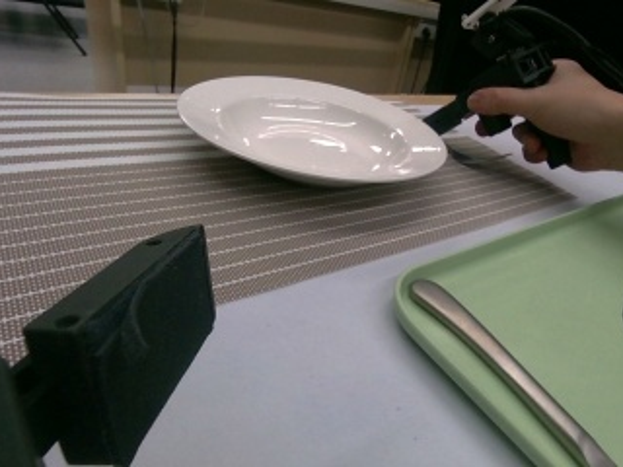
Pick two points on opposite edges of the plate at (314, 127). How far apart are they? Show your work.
True size ~ 20.4 cm
Opposite edges: (179, 105), (446, 159)
Size in pixels = sqrt((446 - 179)**2 + (159 - 105)**2) = 272 px
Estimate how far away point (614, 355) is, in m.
0.231
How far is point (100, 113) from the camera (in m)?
0.343
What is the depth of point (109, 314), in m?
0.060
